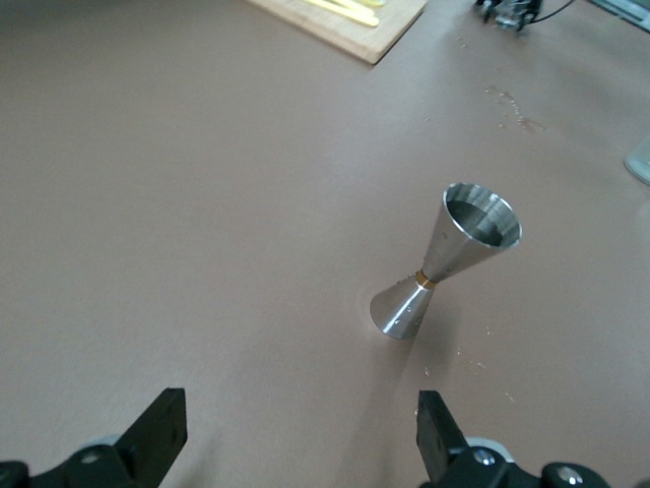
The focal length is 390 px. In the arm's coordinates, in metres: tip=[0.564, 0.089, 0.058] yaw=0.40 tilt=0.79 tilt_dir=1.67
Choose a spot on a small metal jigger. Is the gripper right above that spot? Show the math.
Small metal jigger: at (477, 224)
Going straight down, the gripper lands at: (274, 437)
Offset right in the image ≈ 0.098 m
Offset up in the image ≈ 0.099 m
Image right, in the arm's axes = (cos(yaw), sin(yaw)) = (cos(0.40), sin(0.40)) = (0.921, 0.389)
Image up, in the arm's axes = (-sin(yaw), cos(yaw)) = (-0.389, 0.921)
Move = offset right · image right + offset up · image up = 0.098 · (0.921, 0.389) + 0.099 · (-0.389, 0.921) = (0.052, 0.129) m
Target = tip + move = (0.564, 0.089) + (0.052, 0.129) = (0.616, 0.218) m
Distance to move = √(0.052² + 0.129²) = 0.139 m
Lined up (within 0.02 m)? 0.139 ≥ 0.02, so no
